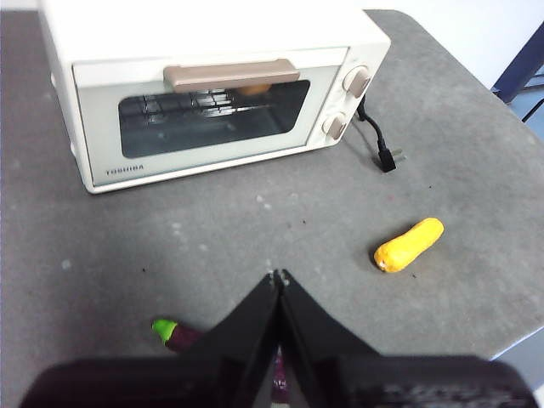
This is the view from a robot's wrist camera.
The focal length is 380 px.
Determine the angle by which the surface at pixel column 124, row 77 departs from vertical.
roughly 2°
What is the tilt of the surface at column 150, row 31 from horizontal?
roughly 1°
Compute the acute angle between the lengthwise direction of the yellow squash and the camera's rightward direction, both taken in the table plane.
roughly 35°
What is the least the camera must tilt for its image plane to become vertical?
roughly 51°
